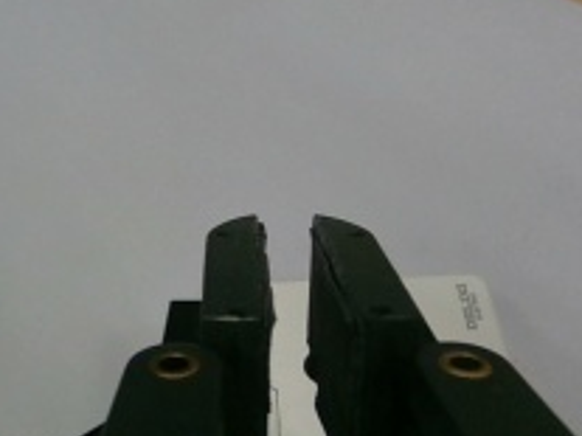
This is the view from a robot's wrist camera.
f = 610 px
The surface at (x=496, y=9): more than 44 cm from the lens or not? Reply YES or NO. NO
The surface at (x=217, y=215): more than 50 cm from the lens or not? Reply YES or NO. NO
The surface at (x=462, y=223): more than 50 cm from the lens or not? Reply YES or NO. NO
